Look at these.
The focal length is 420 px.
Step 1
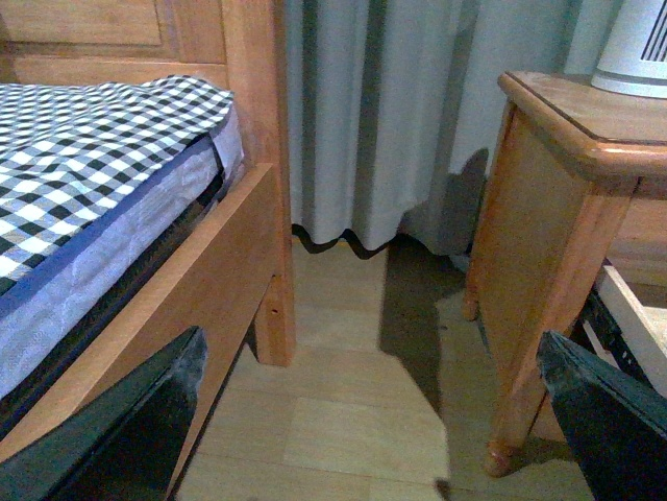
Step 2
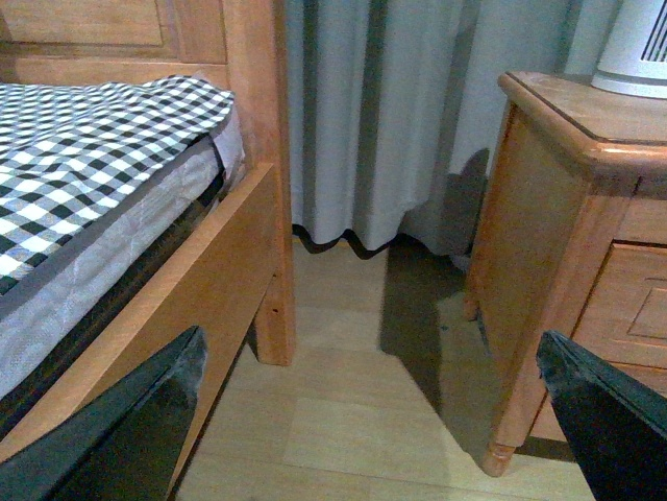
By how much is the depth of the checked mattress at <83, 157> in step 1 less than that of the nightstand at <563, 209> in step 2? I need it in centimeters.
13.1
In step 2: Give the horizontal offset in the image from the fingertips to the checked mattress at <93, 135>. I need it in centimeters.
left: 19.5
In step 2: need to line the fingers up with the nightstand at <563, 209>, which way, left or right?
right
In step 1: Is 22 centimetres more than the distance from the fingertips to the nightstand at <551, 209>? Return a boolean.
False
